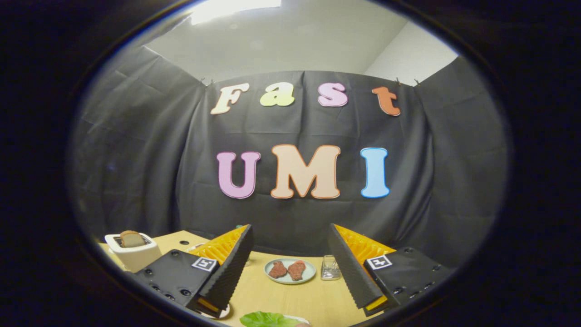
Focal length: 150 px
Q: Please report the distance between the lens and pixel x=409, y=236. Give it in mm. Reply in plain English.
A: The distance from the camera to pixel x=409, y=236 is 627 mm.
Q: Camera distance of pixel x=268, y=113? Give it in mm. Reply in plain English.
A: As far as I can tell, pixel x=268, y=113 is 802 mm from the camera.
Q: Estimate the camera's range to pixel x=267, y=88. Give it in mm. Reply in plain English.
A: From the viewpoint of this photo, pixel x=267, y=88 is 819 mm away.
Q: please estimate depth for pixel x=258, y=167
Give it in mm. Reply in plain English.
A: The depth of pixel x=258, y=167 is 774 mm.
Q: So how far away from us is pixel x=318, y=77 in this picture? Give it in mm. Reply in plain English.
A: Pixel x=318, y=77 lies at roughly 805 mm from the camera.
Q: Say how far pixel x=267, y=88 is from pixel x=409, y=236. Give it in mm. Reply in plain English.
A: As the crow flies, pixel x=267, y=88 to pixel x=409, y=236 is 1422 mm.
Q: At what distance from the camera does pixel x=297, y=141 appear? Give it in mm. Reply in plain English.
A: Along the camera's viewing axis, pixel x=297, y=141 is 766 mm out.
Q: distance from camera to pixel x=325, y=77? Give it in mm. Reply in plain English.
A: The depth of pixel x=325, y=77 is 800 mm.
